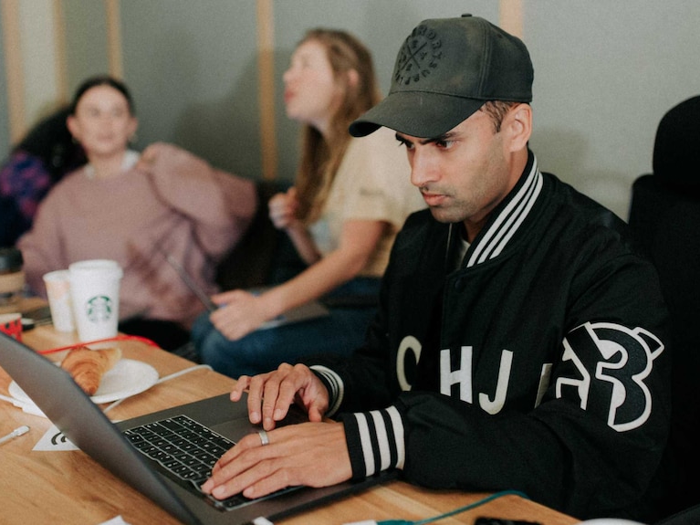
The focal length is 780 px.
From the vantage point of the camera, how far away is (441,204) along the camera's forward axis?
1159 mm

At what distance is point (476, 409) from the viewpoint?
88 cm

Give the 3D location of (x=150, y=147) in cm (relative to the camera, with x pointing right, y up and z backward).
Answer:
(-70, 40, -272)

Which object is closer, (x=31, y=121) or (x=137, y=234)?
(x=137, y=234)

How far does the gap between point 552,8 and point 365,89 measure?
560 mm

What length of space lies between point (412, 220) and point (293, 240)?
42.0 inches

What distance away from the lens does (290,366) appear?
43.2 inches

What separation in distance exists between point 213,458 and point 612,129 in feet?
4.57

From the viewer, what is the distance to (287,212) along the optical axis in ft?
7.65

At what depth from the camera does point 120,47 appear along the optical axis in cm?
359

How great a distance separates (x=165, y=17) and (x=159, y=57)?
0.17 metres

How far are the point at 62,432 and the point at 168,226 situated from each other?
1.71 meters

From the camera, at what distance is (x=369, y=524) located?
742 millimetres

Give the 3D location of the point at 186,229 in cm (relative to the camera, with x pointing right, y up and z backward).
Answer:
(-55, 11, -261)

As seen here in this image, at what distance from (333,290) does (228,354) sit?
0.34 m

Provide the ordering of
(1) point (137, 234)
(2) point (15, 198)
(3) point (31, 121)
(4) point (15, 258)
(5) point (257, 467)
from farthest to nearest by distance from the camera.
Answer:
(3) point (31, 121) > (2) point (15, 198) > (1) point (137, 234) > (4) point (15, 258) > (5) point (257, 467)

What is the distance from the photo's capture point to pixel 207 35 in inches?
122

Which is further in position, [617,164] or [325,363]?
[617,164]

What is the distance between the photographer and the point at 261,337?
2.02 metres

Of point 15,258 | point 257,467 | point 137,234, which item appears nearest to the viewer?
point 257,467

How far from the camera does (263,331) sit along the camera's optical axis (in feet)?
6.64

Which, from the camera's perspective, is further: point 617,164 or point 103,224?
point 103,224

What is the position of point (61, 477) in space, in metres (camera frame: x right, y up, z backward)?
(-0.32, -0.24, -0.87)
